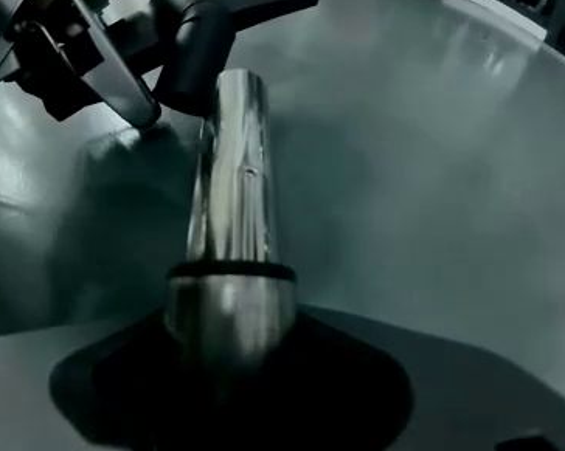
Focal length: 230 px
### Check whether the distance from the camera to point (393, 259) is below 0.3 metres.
yes

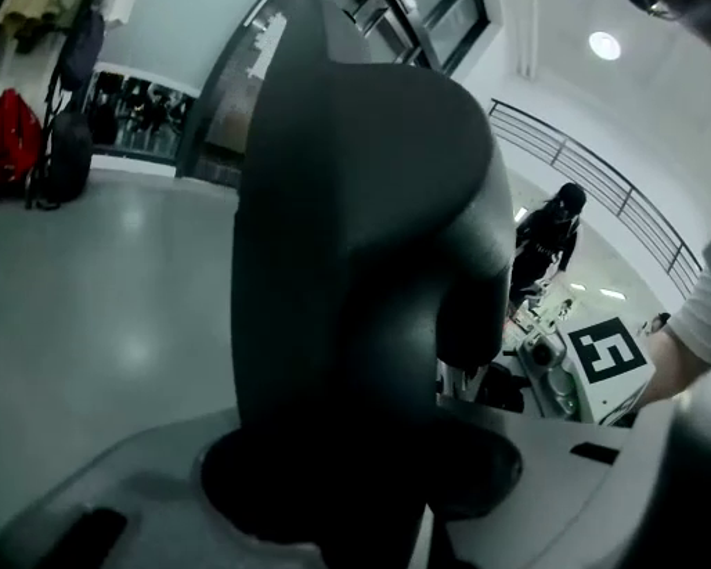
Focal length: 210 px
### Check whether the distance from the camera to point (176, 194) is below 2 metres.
yes

